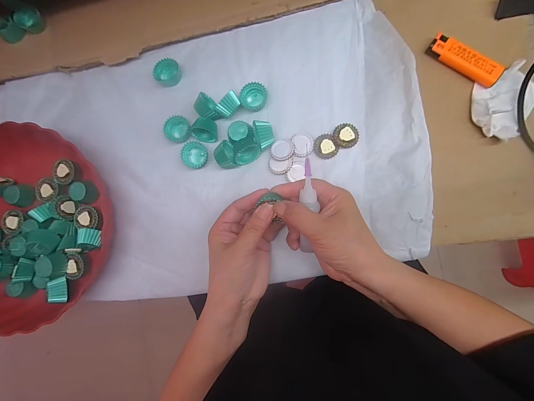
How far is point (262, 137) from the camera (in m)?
0.289
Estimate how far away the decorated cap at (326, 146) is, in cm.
29.8
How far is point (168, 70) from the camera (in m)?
0.320
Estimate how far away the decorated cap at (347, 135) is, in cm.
29.5
